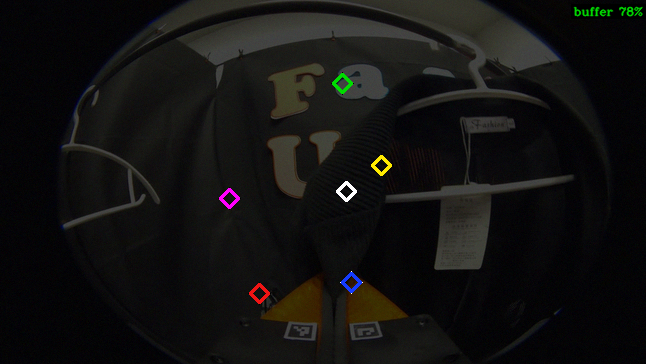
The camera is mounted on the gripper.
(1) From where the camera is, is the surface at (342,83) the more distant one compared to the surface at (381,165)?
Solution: yes
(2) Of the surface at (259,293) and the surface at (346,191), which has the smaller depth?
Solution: the surface at (346,191)
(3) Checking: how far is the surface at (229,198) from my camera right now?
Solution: 901 mm
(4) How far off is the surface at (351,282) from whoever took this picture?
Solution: 110 mm
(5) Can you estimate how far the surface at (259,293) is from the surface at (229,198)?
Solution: 671 mm
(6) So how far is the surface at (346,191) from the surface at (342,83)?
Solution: 893 mm
